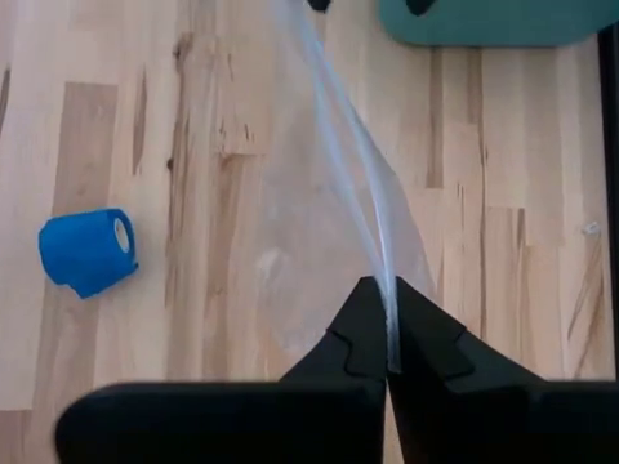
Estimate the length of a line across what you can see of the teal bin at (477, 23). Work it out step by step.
True span ≈ 21.5 cm
Opposite edges: (383, 23), (610, 23)
Span in the image = 610 - 383 = 227 px
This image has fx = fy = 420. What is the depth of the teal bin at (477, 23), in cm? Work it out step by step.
Distance = focal length * true span / span in the image = 420 * 21.5 / 227 = 39.8 cm
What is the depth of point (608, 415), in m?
0.035
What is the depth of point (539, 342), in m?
0.413
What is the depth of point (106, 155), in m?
0.370
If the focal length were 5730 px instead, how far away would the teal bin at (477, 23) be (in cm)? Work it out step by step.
Distance = focal length * true span / span in the image = 5730 * 21.5 / 227 = 542.7 cm
